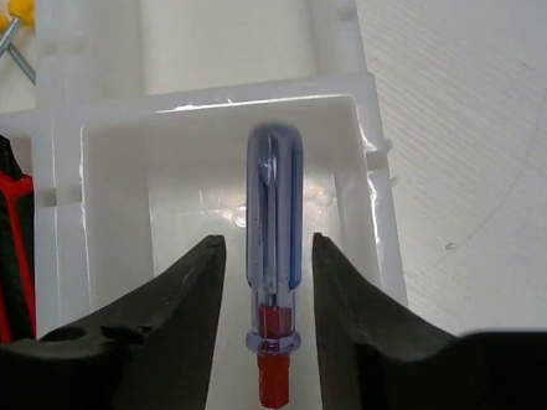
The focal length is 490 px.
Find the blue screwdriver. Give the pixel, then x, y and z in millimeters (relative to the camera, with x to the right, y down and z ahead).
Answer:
[273, 212], at (0, 2, 137)

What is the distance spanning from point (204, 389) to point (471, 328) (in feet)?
0.57

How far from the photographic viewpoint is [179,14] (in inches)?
11.09

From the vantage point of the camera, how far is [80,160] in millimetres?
181

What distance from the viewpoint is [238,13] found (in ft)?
0.92

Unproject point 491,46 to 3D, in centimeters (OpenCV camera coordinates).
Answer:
(12.7, -9.2, 27.4)

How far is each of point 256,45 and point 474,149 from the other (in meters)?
0.14

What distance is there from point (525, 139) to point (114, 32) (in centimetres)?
22.3

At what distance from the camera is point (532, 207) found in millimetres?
256

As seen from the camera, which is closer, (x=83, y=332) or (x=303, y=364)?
(x=83, y=332)

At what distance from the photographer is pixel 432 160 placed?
26.3cm

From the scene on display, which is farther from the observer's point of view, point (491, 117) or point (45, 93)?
point (491, 117)

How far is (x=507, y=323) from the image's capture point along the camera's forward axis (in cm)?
24.6

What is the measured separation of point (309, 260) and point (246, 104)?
98 millimetres

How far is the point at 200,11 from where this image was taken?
28.1 cm

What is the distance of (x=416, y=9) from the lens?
0.919 feet

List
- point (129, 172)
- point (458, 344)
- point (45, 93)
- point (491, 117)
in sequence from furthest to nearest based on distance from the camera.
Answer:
1. point (491, 117)
2. point (129, 172)
3. point (45, 93)
4. point (458, 344)

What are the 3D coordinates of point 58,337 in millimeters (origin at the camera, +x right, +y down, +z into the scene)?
(-33, 20, 75)
